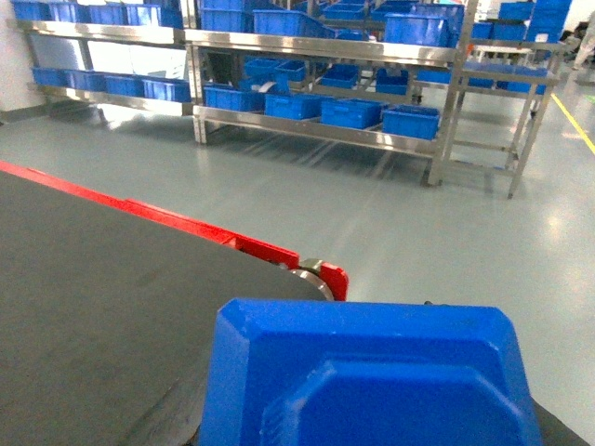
What's the range from the camera to point (353, 416) (meters)? Just the number. -> 0.056
Let me know whether point (135, 352) is farther from the camera than 0.6m. -> Nope
So how far away from us is point (86, 245) in this picture (meters)? Just the number. -> 0.493
Which is at a greater distance from the camera, point (266, 307) or point (102, 310)? -> point (102, 310)
What is the true 3D distance from point (86, 245) to point (266, 307) (meters)? Just the number. -> 0.500
Looking at this photo, is point (115, 212) or point (268, 316) farther from where the picture was taken? -> point (115, 212)
